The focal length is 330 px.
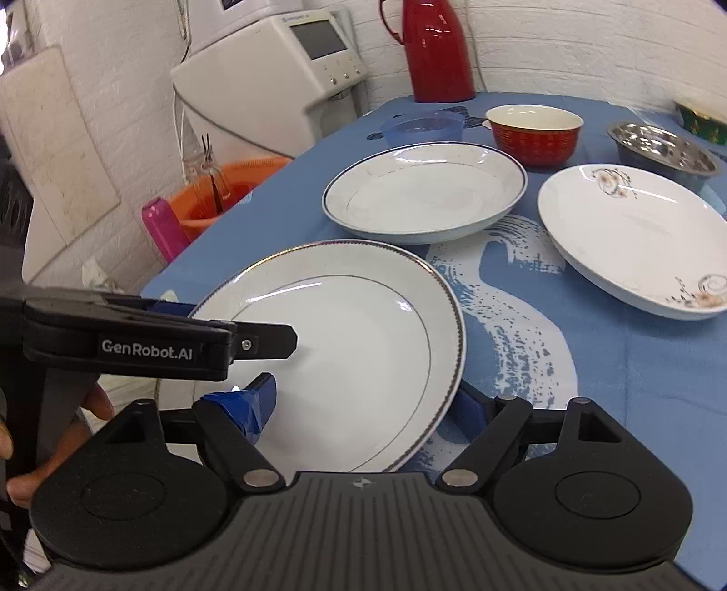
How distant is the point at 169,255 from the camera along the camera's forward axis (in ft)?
1.930

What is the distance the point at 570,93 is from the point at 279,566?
33.52 inches

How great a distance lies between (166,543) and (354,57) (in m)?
0.882

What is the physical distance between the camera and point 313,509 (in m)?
0.048

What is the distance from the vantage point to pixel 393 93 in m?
0.749

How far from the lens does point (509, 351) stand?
170mm

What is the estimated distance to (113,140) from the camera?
651 mm

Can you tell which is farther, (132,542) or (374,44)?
(374,44)

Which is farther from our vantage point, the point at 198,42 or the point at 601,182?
the point at 198,42

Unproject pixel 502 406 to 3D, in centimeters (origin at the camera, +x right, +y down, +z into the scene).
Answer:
(4.1, 3.2, 9.0)

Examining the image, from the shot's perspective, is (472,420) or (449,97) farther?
(449,97)

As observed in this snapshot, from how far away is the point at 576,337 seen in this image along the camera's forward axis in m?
0.163

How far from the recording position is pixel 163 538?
36mm

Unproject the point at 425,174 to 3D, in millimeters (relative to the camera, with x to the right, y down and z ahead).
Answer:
(61, -122, 320)

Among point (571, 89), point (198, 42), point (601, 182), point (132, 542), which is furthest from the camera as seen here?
point (198, 42)

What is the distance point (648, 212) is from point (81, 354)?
0.377m

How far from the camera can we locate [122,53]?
1.861ft

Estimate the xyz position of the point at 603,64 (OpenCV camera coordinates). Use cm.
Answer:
(51.4, -49.9, 45.6)

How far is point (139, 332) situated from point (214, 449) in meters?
0.062

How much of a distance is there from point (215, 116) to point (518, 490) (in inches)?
36.80

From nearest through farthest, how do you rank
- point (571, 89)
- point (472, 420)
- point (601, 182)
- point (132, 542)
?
1. point (132, 542)
2. point (472, 420)
3. point (601, 182)
4. point (571, 89)

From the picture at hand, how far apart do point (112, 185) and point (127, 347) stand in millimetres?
887

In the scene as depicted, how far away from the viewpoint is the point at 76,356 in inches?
3.18
